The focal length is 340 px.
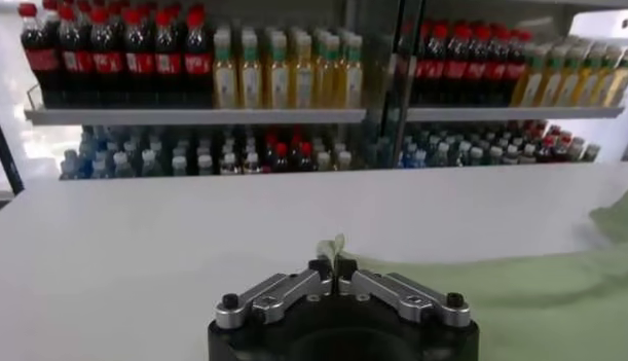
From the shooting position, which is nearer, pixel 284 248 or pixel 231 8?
pixel 284 248

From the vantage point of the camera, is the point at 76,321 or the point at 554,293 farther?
the point at 554,293

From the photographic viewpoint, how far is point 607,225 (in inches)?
16.32

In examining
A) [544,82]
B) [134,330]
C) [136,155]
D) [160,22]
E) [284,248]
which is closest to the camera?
[134,330]

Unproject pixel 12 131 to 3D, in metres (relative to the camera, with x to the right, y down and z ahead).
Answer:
(-1.228, -0.201, 1.358)

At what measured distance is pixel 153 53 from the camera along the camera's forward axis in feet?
2.763

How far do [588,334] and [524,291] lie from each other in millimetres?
51

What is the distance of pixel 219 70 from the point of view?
88.7cm

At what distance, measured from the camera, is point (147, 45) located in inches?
32.75

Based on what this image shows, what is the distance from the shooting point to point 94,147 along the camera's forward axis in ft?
3.321

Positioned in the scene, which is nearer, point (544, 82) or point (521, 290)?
point (521, 290)

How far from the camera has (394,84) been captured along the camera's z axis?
0.915m

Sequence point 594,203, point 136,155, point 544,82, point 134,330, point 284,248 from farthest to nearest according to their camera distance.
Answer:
point 544,82 → point 136,155 → point 594,203 → point 284,248 → point 134,330

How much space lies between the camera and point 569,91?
3.788 ft

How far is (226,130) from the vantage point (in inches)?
45.25

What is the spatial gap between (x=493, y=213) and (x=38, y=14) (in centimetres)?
103.4

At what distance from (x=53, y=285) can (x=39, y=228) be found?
0.315ft

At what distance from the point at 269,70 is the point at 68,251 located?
716 millimetres

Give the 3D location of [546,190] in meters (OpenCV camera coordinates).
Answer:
(0.334, 0.015, 0.487)

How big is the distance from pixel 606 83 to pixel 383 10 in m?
0.890

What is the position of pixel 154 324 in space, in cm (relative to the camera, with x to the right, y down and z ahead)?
(-12.3, 11.0, 25.7)

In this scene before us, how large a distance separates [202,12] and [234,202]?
2.371 feet

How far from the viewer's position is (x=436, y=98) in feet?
3.531
